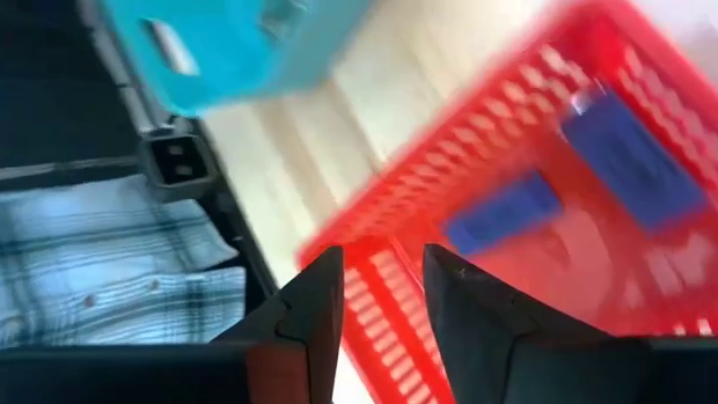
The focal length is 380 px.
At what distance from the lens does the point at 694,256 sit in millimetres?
129

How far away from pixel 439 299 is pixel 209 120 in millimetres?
278

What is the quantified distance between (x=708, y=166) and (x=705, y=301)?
0.048 metres

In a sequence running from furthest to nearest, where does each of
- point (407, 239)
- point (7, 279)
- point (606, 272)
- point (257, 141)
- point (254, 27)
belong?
1. point (7, 279)
2. point (257, 141)
3. point (254, 27)
4. point (407, 239)
5. point (606, 272)

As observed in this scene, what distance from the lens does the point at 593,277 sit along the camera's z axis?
15.0 cm

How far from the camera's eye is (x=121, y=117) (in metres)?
2.183

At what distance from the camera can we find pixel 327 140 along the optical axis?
0.231 metres

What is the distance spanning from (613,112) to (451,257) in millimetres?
86

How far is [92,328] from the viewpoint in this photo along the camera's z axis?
1.452 ft

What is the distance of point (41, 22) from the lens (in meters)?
2.186

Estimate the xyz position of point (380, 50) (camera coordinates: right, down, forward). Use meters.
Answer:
(0.011, -0.078, 0.195)

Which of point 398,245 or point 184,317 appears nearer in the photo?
point 398,245

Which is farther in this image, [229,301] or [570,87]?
[229,301]

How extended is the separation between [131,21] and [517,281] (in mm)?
246

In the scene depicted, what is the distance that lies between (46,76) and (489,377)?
2732 mm

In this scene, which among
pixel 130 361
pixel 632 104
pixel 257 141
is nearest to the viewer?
pixel 130 361

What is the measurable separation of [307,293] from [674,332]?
13.7cm

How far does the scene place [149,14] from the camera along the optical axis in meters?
0.218

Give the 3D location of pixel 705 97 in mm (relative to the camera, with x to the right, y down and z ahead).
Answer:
(81, -24, 89)

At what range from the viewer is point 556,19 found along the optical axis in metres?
0.097

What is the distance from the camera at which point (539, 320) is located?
0.213 ft

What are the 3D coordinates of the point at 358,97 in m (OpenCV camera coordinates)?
(0.000, -0.058, 0.210)

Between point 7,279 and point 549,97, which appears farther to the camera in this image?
point 7,279
